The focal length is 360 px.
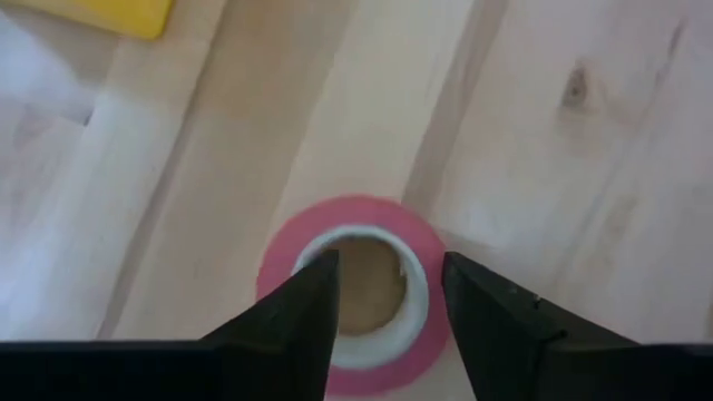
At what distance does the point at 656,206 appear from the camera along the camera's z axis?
0.522 feet

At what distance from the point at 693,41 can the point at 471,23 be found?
100 mm

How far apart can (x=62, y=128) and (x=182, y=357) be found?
21.2cm

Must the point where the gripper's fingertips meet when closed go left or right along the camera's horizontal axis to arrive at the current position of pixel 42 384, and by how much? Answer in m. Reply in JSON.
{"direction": "left", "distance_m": 0.042}

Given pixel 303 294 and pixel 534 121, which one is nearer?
pixel 303 294

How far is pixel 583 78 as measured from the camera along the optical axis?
0.17m

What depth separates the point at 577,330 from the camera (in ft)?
0.20

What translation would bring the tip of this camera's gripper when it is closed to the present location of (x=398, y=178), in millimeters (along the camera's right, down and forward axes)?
(8, -31, 61)

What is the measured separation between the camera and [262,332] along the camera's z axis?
6.1cm

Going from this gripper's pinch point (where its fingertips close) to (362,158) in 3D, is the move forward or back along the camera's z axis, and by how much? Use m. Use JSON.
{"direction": "forward", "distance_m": 0.063}

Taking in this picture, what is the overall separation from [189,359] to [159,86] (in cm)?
18.8

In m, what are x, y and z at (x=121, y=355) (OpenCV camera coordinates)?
(-0.024, 0.015, 0.035)

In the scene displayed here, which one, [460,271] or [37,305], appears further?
[37,305]

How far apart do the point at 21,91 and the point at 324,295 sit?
0.22m

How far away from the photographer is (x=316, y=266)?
93 millimetres

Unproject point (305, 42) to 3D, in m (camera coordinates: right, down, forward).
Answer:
(-0.027, -0.081, 0.180)

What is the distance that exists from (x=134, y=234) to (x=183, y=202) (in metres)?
0.03

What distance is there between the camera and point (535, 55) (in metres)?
0.17

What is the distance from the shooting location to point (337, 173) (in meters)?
0.17

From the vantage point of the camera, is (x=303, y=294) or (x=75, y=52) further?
(x=75, y=52)

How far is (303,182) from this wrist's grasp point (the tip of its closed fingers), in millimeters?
80

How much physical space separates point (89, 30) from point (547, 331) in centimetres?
24.5

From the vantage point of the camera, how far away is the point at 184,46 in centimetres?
18.4

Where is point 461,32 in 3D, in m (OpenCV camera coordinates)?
(0.049, -0.083, 0.173)

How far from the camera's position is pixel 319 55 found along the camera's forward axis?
7.04 inches
